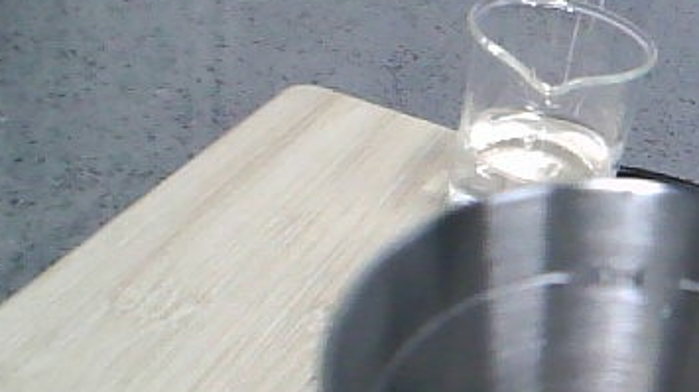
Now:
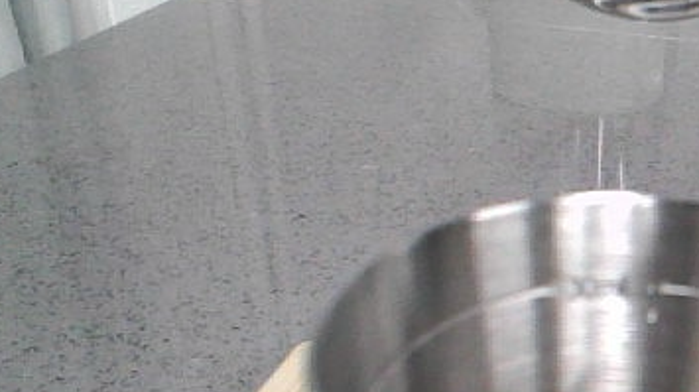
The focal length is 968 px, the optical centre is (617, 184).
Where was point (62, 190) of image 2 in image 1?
out of view
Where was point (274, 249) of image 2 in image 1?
[257, 3]
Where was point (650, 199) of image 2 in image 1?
moved
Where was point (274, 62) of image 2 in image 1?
out of view
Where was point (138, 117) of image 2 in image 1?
out of view
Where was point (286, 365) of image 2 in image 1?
[272, 107]
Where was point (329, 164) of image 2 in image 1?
out of view
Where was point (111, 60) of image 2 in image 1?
out of view
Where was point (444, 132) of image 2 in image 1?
out of view
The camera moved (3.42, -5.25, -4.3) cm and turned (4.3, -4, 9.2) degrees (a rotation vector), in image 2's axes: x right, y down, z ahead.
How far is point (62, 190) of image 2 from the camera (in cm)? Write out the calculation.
In image 1: out of view, so can't triangulate
Estimated depth ≈ 50.2 cm
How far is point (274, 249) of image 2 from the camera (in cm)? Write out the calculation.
In image 1: (257, 3)
Lens distortion: small
With the camera's turn undone = (257, 3) rotated by (-4.3, 4, -9.2) degrees = (317, 133)
Parallax in y = 133 − 249 = -116 px
Pixels from centre = 133 − 184 = -51 px
Depth = (focal length × move down − pixels from centre × move ahead) / parallax = (968 × (-5.25) − (-51) × (-4.3)) / (-116) = (-5082 − 219.3) / (-116) = -5301.3 / (-116) = 45.7 cm
